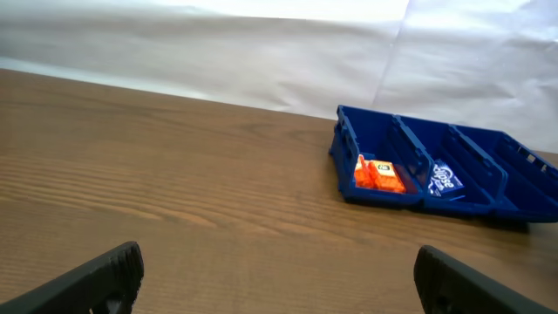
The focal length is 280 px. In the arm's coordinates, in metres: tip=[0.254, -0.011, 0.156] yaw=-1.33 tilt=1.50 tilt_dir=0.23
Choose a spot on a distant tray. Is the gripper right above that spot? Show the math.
Distant tray: pixel (343, 149)
Spot straight below the gripper: below the picture
Error right in the picture ~ 0.103 m
Error up in the picture ~ 0.302 m
Picture right, in the arm's axes = (cos(yaw), sin(yaw)) = (cos(-1.33), sin(-1.33)) = (0.238, -0.971)
Picture up, in the arm's axes = (-sin(yaw), cos(yaw)) = (0.971, 0.238)
Move = error right * picture right + error up * picture up = 0.103 * (0.238, -0.971) + 0.302 * (0.971, 0.238) = (0.318, -0.028) m
Target = tip + move = (0.254, -0.011) + (0.318, -0.028) = (0.572, -0.039) m
Distance to move = sqrt(0.318**2 + (-0.028)**2) = 0.319 m
Lined up (within 0.02 m)? 0.319 >= 0.02, so no
